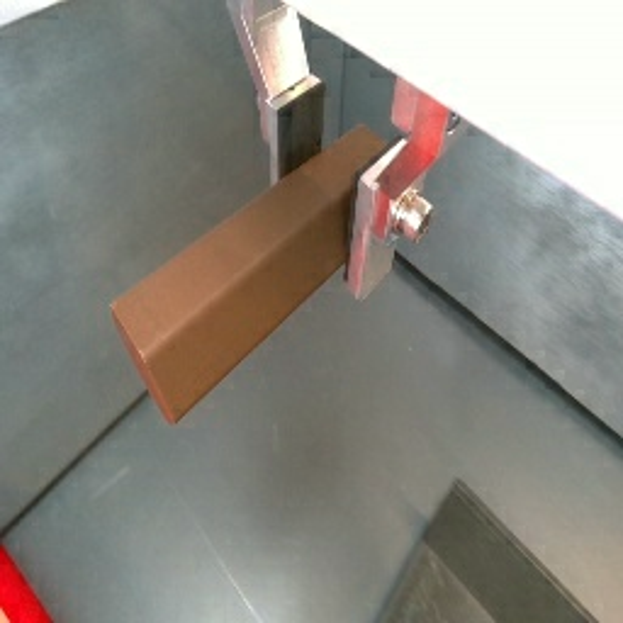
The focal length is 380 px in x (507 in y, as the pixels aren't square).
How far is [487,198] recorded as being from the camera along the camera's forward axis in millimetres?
328

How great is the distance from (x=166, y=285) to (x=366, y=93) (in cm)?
32.8

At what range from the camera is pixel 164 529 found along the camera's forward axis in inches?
10.40

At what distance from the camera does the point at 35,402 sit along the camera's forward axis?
0.264 m

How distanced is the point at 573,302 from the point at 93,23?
39.8cm

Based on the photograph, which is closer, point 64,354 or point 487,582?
point 487,582

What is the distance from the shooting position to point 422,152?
118 millimetres

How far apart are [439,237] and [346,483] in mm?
186

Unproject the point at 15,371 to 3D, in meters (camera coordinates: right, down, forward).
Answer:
(-0.197, 0.029, 0.258)

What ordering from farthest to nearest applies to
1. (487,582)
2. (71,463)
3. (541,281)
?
(541,281) > (71,463) > (487,582)

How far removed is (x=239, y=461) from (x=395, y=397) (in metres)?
0.129

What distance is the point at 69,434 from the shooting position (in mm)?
276

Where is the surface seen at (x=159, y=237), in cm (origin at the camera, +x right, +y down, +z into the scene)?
(-11.6, -4.6, 30.4)

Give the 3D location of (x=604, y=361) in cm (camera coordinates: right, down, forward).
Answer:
(23.1, 2.7, 29.0)

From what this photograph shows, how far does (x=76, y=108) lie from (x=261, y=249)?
0.759 ft

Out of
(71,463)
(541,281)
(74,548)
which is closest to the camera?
(74,548)

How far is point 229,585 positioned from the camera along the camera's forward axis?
249mm

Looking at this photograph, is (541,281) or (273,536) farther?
(541,281)

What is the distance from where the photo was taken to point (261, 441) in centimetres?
29.3

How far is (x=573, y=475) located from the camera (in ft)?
0.923

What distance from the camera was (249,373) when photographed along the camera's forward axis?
1.048ft

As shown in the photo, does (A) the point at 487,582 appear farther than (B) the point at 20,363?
No

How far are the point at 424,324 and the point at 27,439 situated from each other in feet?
1.038
